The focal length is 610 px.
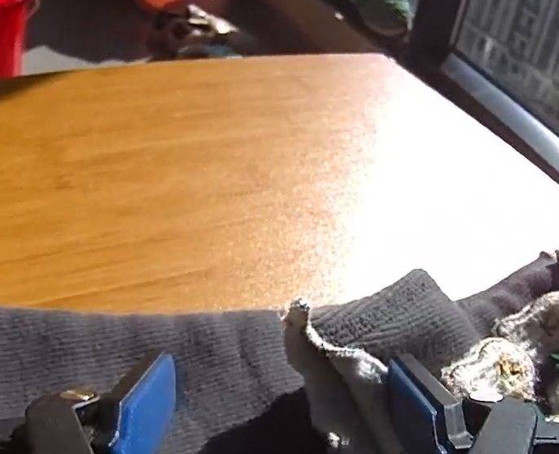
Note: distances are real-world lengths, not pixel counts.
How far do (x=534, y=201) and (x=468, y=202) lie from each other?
45 mm

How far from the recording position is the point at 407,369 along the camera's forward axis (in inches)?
4.94

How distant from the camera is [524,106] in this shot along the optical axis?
1.17 meters

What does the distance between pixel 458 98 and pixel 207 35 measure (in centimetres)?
71.0

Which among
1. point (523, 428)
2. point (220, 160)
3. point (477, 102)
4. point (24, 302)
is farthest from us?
point (477, 102)

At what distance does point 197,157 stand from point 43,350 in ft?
0.45

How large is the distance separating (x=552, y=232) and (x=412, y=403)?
20.8 cm

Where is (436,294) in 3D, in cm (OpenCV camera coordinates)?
(4.6, 2.0, 17.5)

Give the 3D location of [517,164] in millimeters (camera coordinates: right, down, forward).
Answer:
(139, -36, 339)

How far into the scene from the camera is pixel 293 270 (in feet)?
0.76

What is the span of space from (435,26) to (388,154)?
3.657 ft

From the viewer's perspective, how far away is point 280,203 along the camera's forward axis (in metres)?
0.27

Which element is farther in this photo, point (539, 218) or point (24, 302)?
point (539, 218)

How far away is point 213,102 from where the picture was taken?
0.33 m

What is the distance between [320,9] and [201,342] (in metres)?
1.57

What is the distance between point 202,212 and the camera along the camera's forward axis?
0.25 metres

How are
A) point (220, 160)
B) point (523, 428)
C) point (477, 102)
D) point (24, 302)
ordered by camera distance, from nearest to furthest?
1. point (523, 428)
2. point (24, 302)
3. point (220, 160)
4. point (477, 102)

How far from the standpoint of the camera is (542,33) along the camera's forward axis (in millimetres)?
1128

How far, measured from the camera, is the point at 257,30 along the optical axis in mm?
1784

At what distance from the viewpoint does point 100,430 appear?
0.10m

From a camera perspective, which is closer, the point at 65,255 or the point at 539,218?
the point at 65,255

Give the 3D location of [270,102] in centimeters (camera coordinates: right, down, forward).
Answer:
(-0.5, -7.0, 34.1)

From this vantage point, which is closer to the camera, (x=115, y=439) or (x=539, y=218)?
(x=115, y=439)
